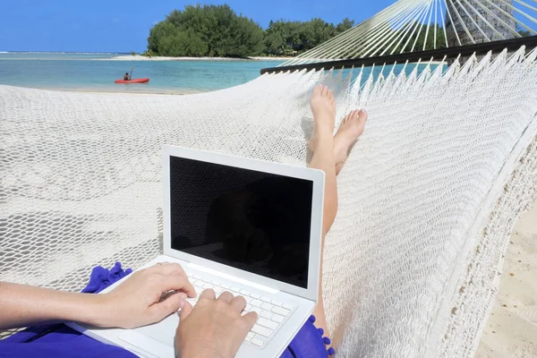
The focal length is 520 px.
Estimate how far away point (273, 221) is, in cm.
100.2
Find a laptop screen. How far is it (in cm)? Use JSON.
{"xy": [242, 217], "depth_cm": 103.3}
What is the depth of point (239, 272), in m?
1.04
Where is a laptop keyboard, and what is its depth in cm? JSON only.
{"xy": [253, 304], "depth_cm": 99.3}
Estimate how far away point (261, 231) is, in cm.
101.5
